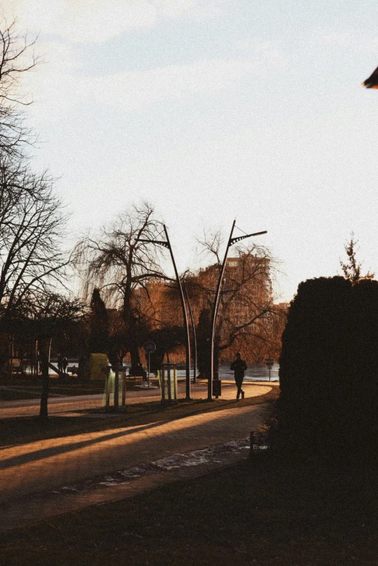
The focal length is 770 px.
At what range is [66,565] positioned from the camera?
5703 mm

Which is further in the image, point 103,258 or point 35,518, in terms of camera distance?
point 103,258

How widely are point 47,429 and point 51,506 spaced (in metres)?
9.57

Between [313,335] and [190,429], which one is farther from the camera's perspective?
[190,429]

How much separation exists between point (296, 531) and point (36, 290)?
1590cm

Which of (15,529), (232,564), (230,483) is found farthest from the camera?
(230,483)

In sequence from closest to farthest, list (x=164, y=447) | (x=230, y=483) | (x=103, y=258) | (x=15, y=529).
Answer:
1. (x=15, y=529)
2. (x=230, y=483)
3. (x=164, y=447)
4. (x=103, y=258)

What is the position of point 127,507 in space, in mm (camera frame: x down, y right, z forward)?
(2336, -644, 8008)

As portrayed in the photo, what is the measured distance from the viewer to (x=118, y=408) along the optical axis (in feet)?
75.8

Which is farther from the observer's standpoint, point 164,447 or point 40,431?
point 40,431

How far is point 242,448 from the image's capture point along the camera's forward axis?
13531 millimetres

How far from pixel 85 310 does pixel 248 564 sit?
1415 centimetres

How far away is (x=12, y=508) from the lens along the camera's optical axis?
8125mm

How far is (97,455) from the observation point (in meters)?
12.6

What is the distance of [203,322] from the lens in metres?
52.6

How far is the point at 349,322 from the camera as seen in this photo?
11.2 metres

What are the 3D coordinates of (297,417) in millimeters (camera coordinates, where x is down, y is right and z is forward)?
(1937, 1567, 11070)

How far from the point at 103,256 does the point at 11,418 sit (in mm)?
27640

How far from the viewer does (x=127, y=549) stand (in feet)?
20.4

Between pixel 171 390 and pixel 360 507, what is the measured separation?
18.0 m

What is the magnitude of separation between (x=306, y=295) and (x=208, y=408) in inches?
539

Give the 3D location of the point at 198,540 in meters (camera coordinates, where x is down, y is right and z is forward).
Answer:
(2.21, 0.08, 6.59)

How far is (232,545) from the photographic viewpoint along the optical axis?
6.43 m
